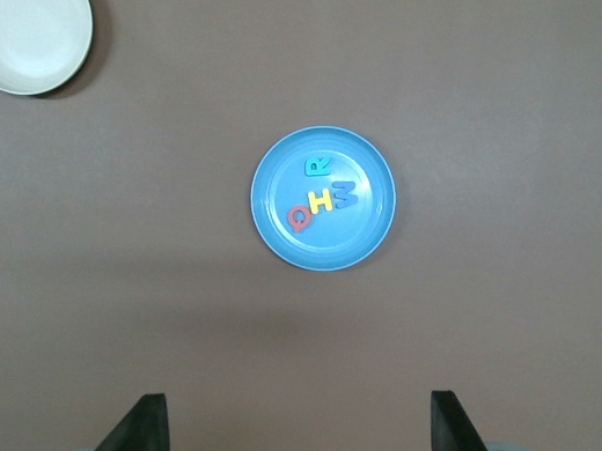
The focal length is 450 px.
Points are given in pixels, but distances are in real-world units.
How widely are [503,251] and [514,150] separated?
0.141m

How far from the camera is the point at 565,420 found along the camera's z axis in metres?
0.609

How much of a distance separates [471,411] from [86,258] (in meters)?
0.611

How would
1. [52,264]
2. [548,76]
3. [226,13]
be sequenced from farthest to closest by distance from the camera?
[52,264] > [226,13] > [548,76]

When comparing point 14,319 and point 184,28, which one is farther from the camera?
point 14,319

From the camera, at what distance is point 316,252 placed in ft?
2.073

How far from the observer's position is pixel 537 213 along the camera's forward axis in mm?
601

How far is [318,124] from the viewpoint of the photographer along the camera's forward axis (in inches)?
24.95

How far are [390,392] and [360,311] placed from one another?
128 mm

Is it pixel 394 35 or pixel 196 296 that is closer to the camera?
pixel 394 35

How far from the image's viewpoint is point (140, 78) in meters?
0.662

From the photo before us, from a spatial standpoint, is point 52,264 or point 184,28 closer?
point 184,28

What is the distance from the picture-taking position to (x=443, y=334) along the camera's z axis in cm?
62.5

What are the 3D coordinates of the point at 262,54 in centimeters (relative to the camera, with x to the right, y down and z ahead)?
(-5.4, -24.0, 63.9)

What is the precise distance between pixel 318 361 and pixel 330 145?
312mm

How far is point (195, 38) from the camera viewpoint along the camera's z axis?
65.0 cm

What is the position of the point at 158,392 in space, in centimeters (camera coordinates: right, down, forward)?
(-21.5, 25.3, 68.3)

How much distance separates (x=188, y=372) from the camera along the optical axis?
67.6 cm

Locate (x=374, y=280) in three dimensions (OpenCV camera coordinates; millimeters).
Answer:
(105, 79, 634)

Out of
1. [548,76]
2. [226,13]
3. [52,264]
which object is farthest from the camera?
[52,264]

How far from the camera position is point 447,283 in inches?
24.46

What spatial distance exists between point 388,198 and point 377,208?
0.021m

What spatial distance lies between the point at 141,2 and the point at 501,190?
575 millimetres
